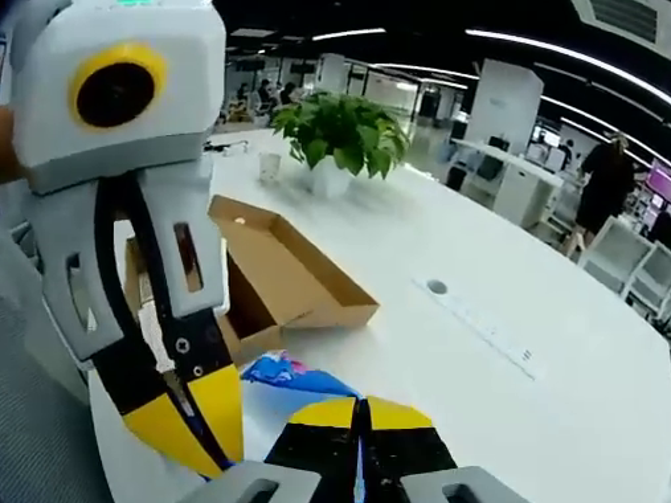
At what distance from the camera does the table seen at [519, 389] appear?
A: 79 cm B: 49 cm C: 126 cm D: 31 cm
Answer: D
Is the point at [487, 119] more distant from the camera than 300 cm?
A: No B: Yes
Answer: B
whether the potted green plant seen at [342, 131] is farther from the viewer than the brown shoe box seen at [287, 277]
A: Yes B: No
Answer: A
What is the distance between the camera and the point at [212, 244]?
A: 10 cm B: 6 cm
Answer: A
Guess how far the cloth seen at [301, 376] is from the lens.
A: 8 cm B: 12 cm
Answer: B
